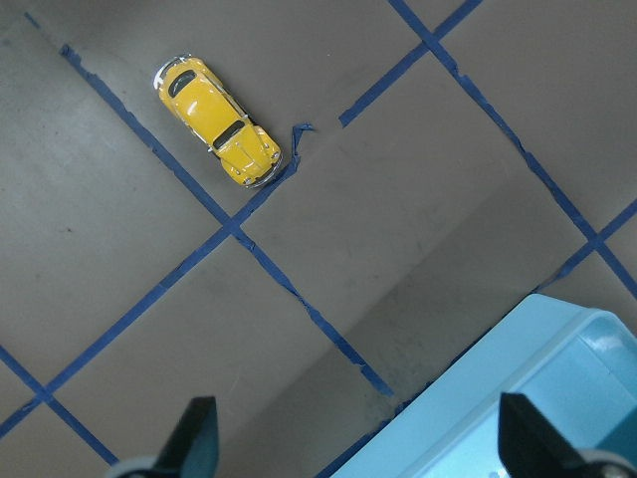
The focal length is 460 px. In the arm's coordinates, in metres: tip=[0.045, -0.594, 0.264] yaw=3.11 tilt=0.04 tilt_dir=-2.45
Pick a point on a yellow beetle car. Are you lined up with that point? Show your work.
Yellow beetle car: at (189, 89)
Where the gripper would land: (326, 283)
Error right in the picture: about -0.107 m
Error up in the picture: about 0.166 m
Picture right, in the arm's axes = (cos(yaw), sin(yaw)) = (cos(3.11), sin(3.11)) = (-1.000, 0.032)
Picture up, in the arm's axes = (-sin(yaw), cos(yaw)) = (-0.032, -1.000)
Move = error right * picture right + error up * picture up = -0.107 * (-1.000, 0.032) + 0.166 * (-0.032, -1.000) = (0.102, -0.169) m
New position = tip + move = (0.045, -0.594) + (0.102, -0.169) = (0.147, -0.763) m
Length of the move = sqrt(0.102^2 + (-0.169)^2) = 0.197 m
Lined up (within 0.02 m)? 0.197 >= 0.02, so no
